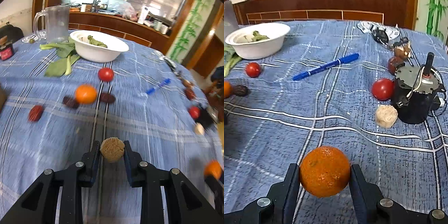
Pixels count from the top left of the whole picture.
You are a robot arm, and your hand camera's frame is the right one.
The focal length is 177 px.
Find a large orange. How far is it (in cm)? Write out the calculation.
Pixel: (324, 171)
Edge pixels: (299, 171), (350, 171)
Apparent span = 350 - 299 = 51 px
True span ≈ 3.3 cm
Depth = focal length * true span / apparent span = 177 * 3.3 / 51 = 11.5 cm
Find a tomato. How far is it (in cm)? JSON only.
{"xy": [253, 69], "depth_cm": 30.3}
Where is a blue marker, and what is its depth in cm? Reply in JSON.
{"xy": [327, 66], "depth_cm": 30.4}
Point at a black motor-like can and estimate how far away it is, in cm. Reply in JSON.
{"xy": [416, 99], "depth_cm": 17.6}
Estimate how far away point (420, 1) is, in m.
0.637
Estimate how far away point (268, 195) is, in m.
0.085
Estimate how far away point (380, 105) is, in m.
0.212
